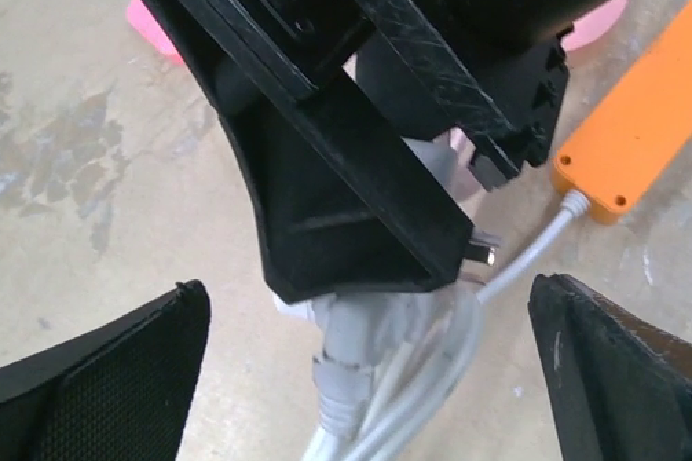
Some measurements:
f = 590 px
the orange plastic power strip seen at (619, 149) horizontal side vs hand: right
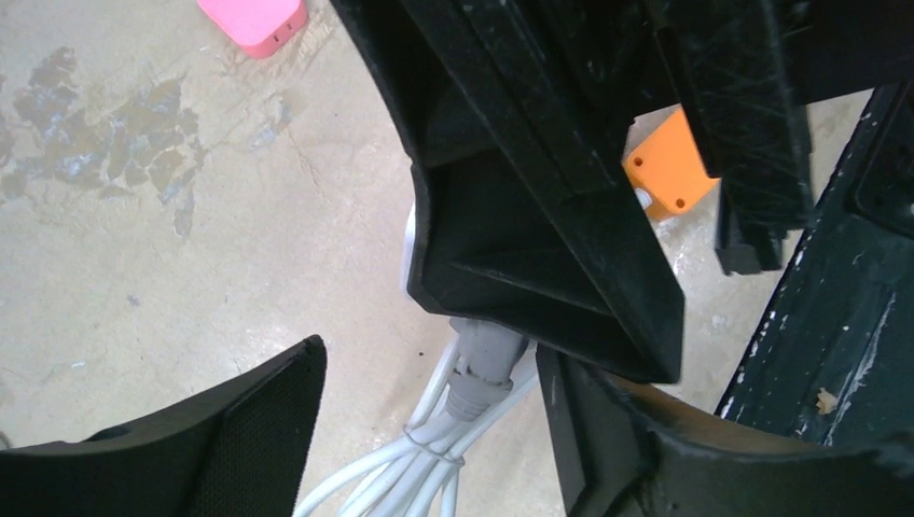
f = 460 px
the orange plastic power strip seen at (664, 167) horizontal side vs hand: right
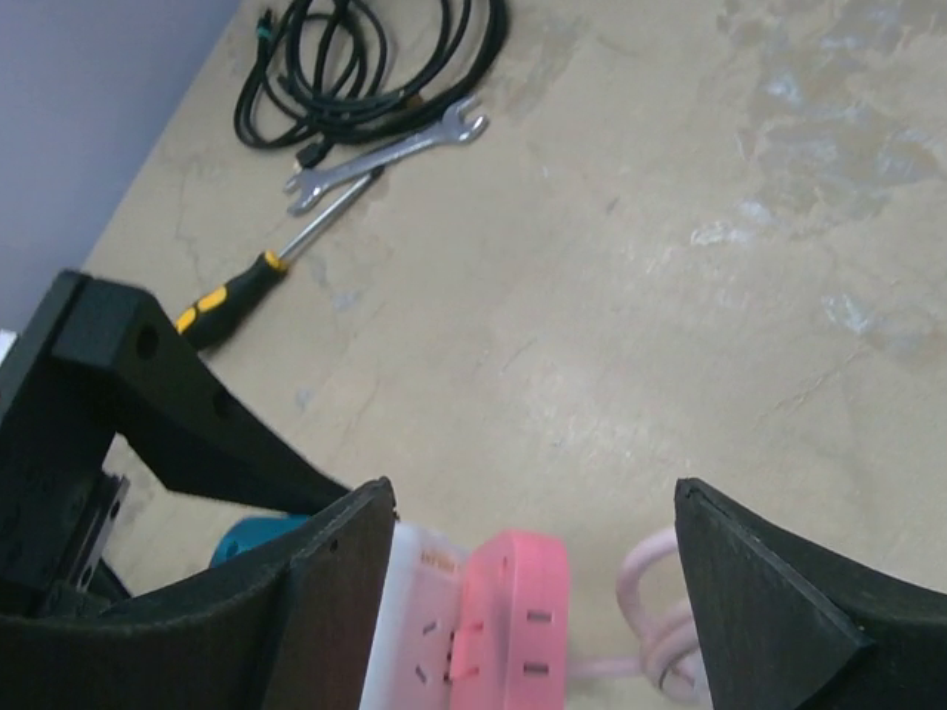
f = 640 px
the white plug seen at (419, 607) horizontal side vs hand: left
